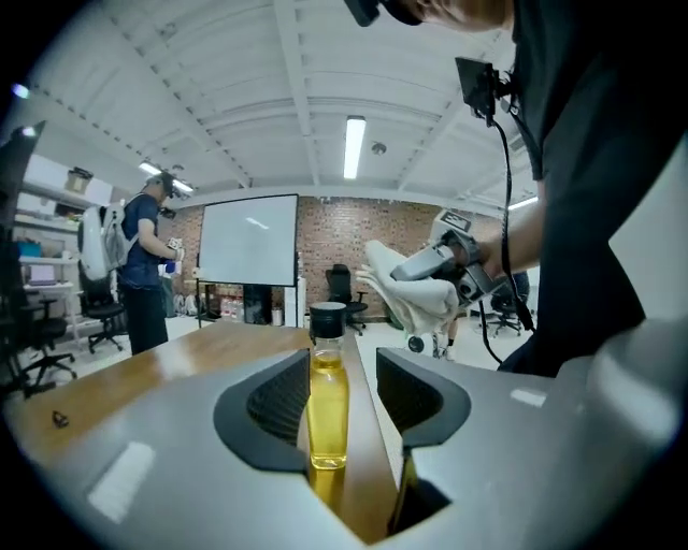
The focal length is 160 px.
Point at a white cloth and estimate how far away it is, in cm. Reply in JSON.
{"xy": [426, 304], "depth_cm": 18.8}
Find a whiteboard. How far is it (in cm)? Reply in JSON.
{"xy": [247, 237], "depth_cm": 145.1}
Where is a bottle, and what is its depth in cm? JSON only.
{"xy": [328, 402], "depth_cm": 11.9}
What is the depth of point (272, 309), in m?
2.73
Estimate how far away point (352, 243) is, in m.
3.13
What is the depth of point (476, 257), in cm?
19.9
